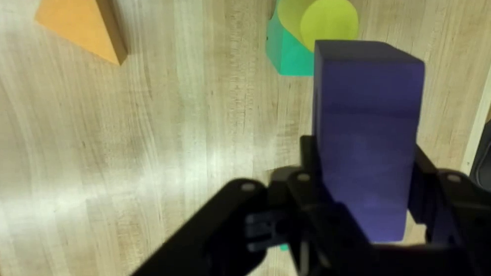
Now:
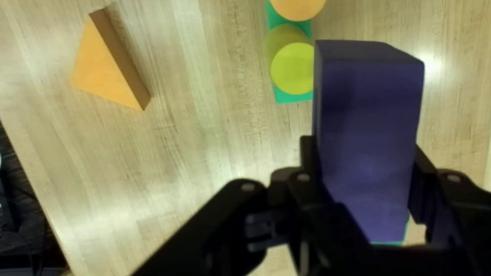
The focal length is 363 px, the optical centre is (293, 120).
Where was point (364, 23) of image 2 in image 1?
[370, 8]
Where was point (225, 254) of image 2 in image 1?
on the gripper
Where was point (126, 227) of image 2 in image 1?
[72, 205]
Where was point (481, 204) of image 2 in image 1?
on the gripper
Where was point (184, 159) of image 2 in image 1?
[154, 131]
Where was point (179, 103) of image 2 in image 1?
[160, 66]
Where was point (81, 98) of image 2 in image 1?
[41, 43]
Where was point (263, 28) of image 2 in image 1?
out of view
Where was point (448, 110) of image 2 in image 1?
[434, 112]
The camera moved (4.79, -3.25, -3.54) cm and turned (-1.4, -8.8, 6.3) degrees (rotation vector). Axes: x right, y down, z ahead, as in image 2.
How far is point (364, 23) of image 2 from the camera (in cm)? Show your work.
In image 1: (370, 8)
Lens distortion: small
Without the rotation = (370, 8) rotated by (1.4, 8.8, -6.3) degrees = (417, -18)
Disparity in x = 417 − 364 = 53 px
Pixels from centre = 417 − 293 = 124 px
Depth = (focal length × move right − pixels from centre × move ahead) ÷ disparity = (363 × 4.79 − 124 × (-3.54)) ÷ 53 = (1738.77 − (-438.96)) ÷ 53 = 2177.73 ÷ 53 = 41.1 cm
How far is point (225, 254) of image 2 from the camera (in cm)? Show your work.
In image 1: it moves with the camera, so can't triangulate
Estimated depth ≈ 9.7 cm
